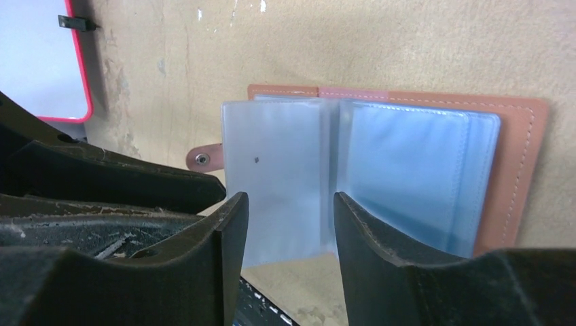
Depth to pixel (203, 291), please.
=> 7.4 cm.
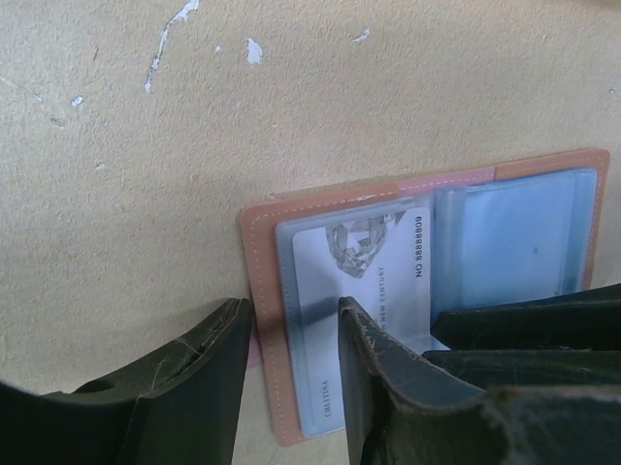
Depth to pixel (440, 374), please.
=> 7.8 cm.
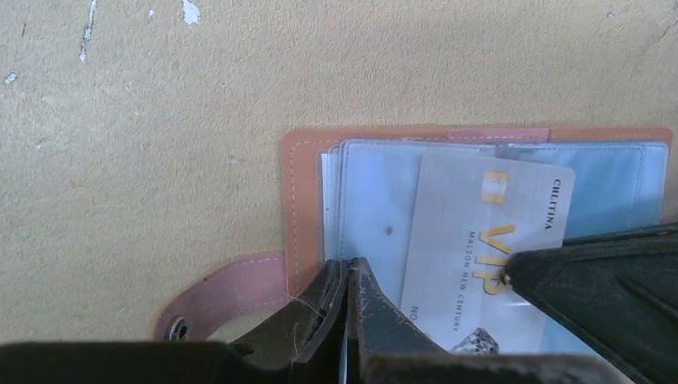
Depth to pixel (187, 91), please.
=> 13.7 cm.
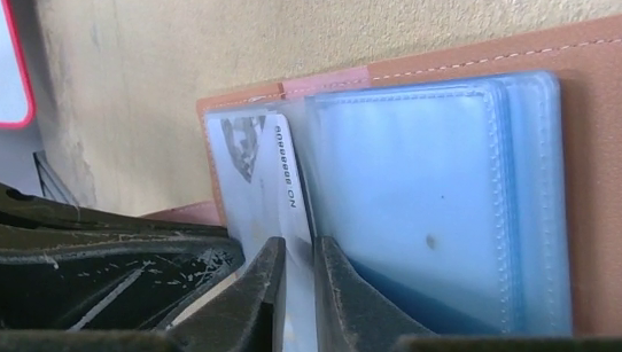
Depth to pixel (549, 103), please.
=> 8.1 cm.
